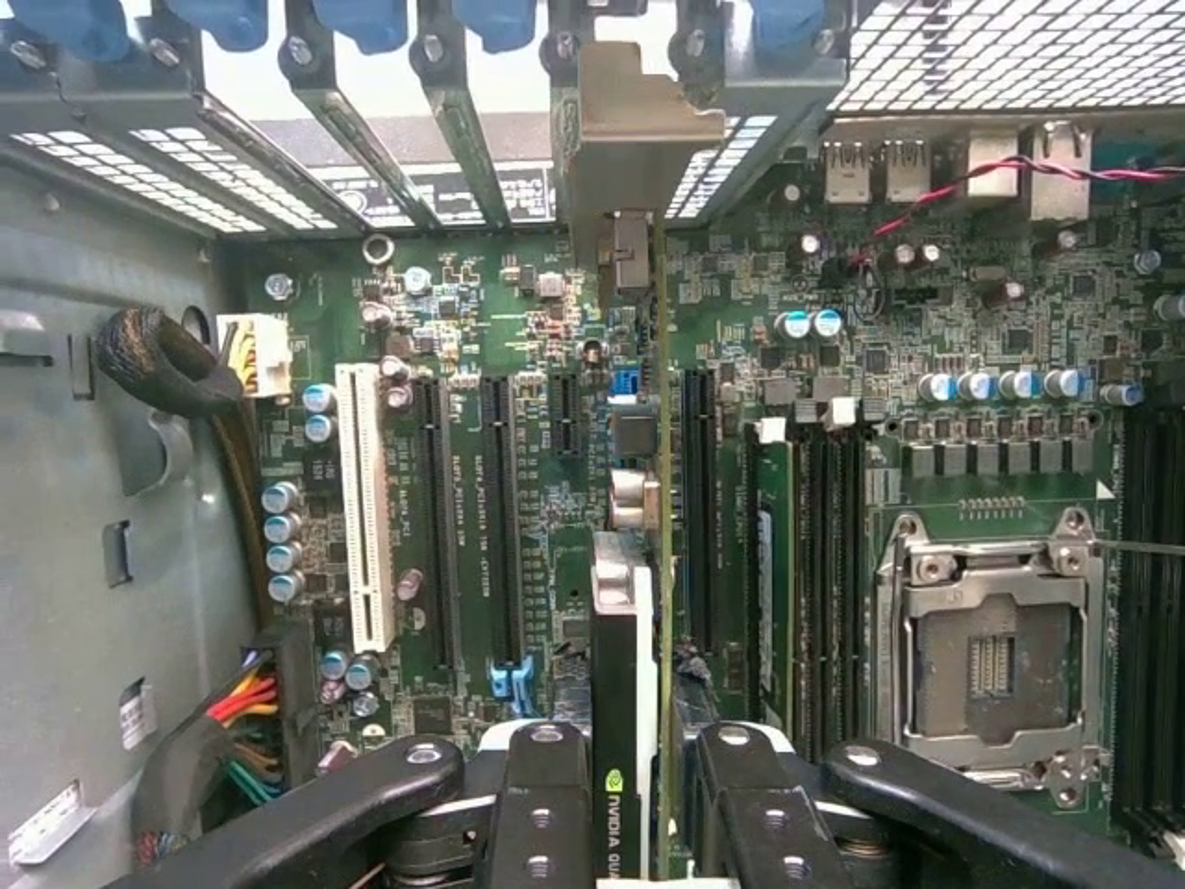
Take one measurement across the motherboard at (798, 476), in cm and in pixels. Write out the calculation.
Real size ≈ 27.6 cm
Edge pixels: (259, 418), (1119, 511)
Apparent size = √((1119 − 259)² + (511 − 418)²) = 865 px
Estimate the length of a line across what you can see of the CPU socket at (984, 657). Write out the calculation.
Real size ≈ 7.7 cm
Edge pixels: (876, 657), (1102, 657)
Apparent size = 1102 − 876 = 226 px
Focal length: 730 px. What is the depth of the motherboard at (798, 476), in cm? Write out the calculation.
Depth = focal length × real size ÷ apparent size = 730 × 27.6 ÷ 865 = 23.3 cm
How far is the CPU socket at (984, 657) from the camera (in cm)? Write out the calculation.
Depth = focal length × real size ÷ apparent size = 730 × 7.7 ÷ 226 = 24.9 cm
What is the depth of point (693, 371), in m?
0.218
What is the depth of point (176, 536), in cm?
19.1
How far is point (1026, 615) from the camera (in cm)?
23.5
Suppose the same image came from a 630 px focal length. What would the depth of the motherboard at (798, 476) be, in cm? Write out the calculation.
Depth = focal length × real size ÷ apparent size = 630 × 27.6 ÷ 865 = 20.1 cm
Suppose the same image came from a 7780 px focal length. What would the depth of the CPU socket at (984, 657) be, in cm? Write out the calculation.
Depth = focal length × real size ÷ apparent size = 7780 × 7.7 ÷ 226 = 265.1 cm
